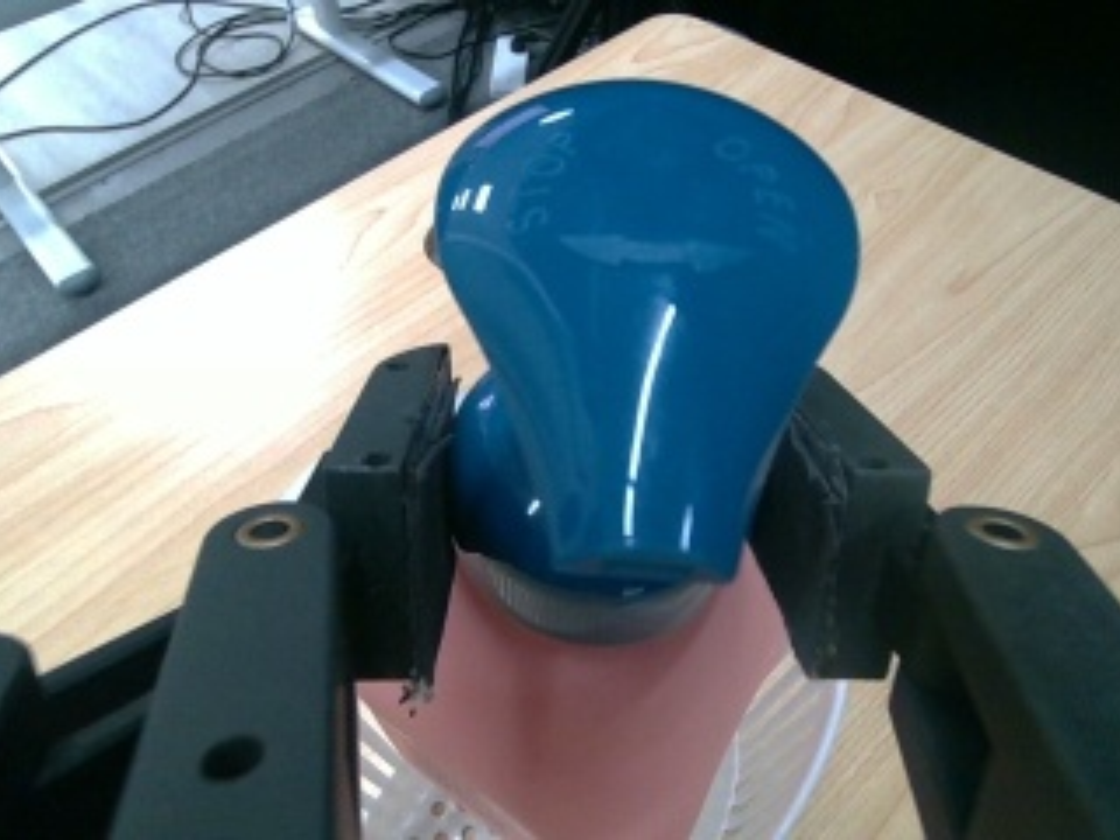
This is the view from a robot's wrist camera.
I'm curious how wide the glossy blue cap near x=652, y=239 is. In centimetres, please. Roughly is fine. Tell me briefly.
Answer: roughly 4 centimetres
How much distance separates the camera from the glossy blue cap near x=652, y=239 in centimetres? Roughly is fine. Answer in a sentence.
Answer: The depth is 7 centimetres.
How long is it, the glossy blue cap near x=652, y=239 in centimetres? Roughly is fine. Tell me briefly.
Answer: Roughly 5 centimetres.
